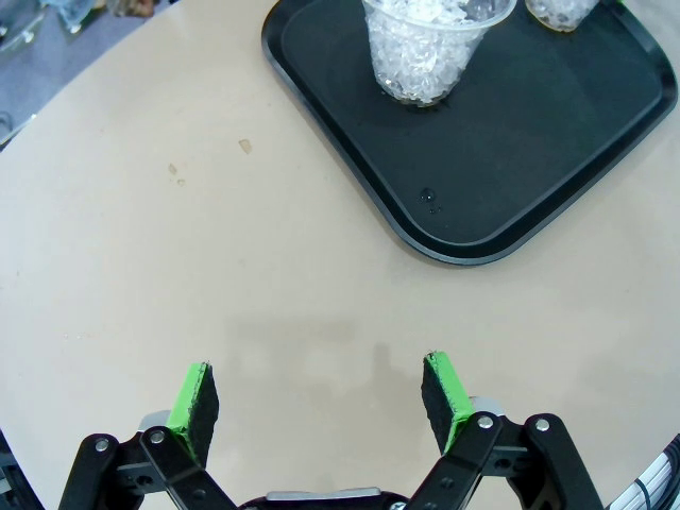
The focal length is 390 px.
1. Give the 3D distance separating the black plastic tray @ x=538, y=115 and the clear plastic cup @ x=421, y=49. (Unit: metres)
about 0.124 metres
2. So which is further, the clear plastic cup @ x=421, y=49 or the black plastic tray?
the black plastic tray
